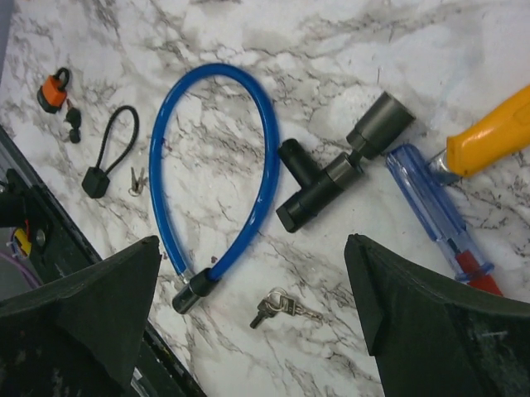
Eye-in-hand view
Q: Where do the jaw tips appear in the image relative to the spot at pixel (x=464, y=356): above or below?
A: In the image, the jaw tips are above the spot at pixel (x=464, y=356).
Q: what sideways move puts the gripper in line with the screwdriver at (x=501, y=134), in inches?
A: Roughly 5.6 inches right for the screwdriver at (x=501, y=134).
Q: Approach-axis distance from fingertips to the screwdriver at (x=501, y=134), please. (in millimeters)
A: 67 millimeters forward.
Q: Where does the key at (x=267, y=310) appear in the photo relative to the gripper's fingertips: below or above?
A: In the photo, the key at (x=267, y=310) is below the gripper's fingertips.
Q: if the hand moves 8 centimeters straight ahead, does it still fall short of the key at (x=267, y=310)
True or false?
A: False.
